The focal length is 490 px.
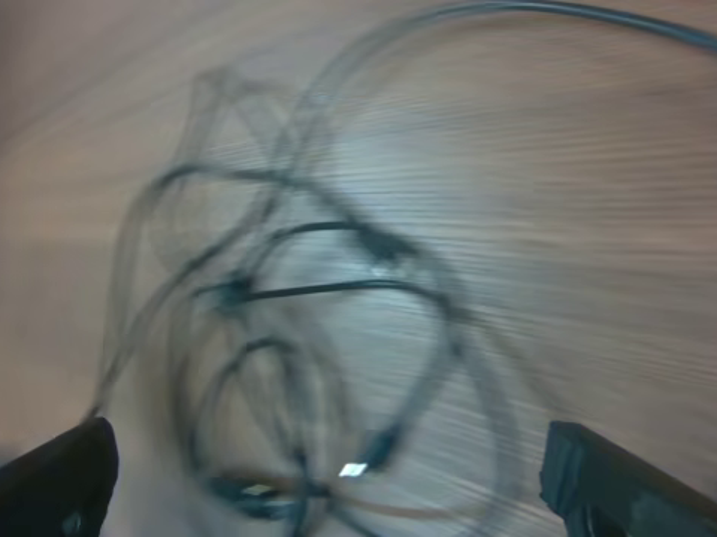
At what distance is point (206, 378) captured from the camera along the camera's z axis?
0.276 m

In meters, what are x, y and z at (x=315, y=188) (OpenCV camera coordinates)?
(-0.021, -0.039, 0.237)

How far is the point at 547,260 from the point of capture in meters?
0.168

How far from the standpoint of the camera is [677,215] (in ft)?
0.482

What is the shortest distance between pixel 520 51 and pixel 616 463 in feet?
0.502

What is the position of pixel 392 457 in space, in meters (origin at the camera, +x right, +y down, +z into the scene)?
(0.014, 0.077, 0.198)

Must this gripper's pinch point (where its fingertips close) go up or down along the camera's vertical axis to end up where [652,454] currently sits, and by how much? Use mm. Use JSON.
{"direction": "down", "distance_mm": 20}

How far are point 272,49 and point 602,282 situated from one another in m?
0.209

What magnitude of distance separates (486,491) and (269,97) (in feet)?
0.715

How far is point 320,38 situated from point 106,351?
10.58 inches

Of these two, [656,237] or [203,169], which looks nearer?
[656,237]

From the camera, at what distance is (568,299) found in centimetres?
16.3

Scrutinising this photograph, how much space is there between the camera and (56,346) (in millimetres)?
410

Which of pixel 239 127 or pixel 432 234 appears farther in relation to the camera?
pixel 239 127

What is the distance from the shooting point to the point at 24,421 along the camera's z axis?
44.1 centimetres

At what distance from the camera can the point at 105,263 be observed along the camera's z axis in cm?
36.6

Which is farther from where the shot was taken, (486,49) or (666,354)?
(486,49)

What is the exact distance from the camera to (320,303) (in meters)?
0.229

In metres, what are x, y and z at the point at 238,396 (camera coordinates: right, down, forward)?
(-0.065, 0.069, 0.259)

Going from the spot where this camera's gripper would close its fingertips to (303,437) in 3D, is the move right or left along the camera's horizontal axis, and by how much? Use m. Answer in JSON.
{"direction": "left", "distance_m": 0.022}

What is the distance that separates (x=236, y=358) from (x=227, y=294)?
0.037m

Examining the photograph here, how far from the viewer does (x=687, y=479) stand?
14.0 cm

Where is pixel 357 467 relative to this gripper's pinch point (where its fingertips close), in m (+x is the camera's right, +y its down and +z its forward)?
(0.004, 0.051, 0.113)

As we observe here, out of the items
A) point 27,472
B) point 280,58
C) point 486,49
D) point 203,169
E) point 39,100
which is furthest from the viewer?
point 39,100

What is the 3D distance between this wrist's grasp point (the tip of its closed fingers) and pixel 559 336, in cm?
10.0

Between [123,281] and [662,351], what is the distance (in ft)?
1.080

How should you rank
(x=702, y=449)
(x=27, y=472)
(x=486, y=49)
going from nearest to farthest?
(x=27, y=472)
(x=702, y=449)
(x=486, y=49)
